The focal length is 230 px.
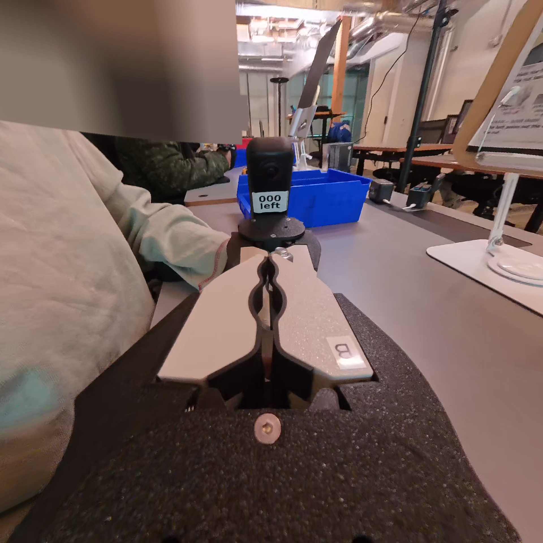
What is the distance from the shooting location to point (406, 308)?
0.981 ft

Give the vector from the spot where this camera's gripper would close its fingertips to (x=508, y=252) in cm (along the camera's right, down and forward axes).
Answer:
(42.4, -2.5, 26.3)

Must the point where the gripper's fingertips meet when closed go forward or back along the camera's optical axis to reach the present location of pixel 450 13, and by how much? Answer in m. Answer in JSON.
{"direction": "forward", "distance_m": 0.485}

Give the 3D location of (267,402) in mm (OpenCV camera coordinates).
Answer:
(-4, 113, 196)

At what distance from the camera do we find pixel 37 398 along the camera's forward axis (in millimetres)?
170

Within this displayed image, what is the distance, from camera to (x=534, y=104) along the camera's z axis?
0.301 metres

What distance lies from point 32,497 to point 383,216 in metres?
0.729

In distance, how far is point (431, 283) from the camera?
34.4cm

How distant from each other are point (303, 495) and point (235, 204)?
779 mm

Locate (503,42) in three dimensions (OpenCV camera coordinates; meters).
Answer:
(0.348, -0.343, 0.341)

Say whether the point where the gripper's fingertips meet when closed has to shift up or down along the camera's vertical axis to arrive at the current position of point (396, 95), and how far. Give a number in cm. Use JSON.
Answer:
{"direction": "up", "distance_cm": 377.9}

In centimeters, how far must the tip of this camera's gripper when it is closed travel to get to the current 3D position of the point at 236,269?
3.8

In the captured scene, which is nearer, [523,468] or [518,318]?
[523,468]

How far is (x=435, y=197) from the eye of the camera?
3.215 metres

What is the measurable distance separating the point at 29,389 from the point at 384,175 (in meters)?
3.252

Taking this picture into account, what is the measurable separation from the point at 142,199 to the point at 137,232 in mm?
57

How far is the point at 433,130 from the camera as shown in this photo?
2.690 metres

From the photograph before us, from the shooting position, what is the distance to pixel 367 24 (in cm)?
402.3

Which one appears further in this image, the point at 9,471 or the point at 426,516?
the point at 9,471

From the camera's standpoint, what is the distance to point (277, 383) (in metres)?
0.207

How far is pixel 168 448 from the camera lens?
0.153 feet

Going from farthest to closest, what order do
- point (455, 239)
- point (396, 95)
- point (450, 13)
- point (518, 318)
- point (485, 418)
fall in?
point (396, 95) > point (450, 13) > point (455, 239) > point (518, 318) > point (485, 418)

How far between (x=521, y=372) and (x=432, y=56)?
2.981 ft

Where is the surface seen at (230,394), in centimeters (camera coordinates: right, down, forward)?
(-1.3, 3.9, 7.3)

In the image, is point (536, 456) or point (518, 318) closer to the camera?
point (536, 456)

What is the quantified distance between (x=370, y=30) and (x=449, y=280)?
598.0cm

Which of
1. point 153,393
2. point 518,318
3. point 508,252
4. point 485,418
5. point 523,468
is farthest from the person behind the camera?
point 508,252
